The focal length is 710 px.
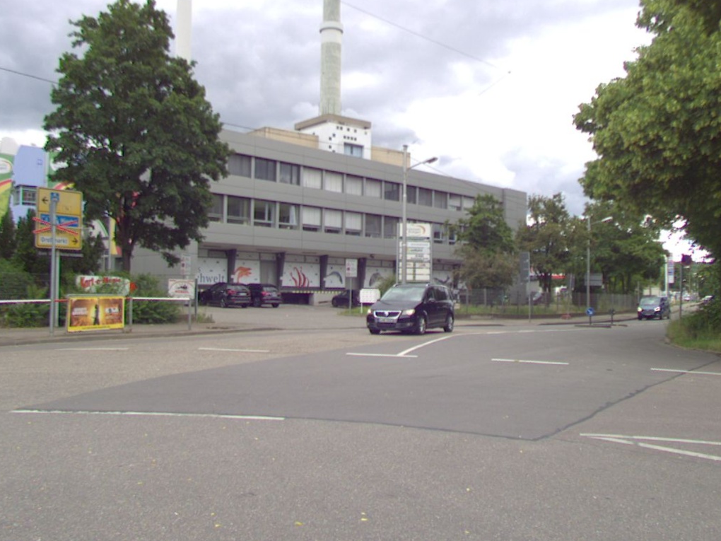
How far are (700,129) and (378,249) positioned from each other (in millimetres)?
45769

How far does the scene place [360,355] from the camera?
14.8 meters

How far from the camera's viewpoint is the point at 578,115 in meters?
28.3

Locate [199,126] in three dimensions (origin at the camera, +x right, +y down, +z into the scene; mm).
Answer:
(-5682, -4916, 24670)

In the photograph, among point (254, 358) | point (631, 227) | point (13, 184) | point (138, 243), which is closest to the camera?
point (254, 358)

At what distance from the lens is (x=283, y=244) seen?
5480 cm

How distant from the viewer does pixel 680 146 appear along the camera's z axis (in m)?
15.9

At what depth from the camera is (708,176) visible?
1923 centimetres

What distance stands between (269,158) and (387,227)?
16464mm

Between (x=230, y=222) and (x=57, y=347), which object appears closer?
(x=57, y=347)

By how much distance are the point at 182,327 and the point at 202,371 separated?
1404 cm

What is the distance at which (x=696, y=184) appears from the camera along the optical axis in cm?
1884

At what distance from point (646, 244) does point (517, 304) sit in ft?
124

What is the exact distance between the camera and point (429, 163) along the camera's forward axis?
121ft

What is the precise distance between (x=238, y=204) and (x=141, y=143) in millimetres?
29615

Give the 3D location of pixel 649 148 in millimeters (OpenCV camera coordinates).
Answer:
(6652, -2741, 16246)

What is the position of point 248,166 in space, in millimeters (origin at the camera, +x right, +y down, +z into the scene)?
(-8560, -7687, 53325)

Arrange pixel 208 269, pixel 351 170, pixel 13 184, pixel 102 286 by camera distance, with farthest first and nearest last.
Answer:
pixel 351 170 → pixel 208 269 → pixel 13 184 → pixel 102 286

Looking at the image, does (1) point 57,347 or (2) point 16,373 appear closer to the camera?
(2) point 16,373

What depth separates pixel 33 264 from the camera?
2208 centimetres

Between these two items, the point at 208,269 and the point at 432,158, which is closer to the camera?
the point at 432,158

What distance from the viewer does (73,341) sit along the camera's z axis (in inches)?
677

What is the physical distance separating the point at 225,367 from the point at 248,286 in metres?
44.6
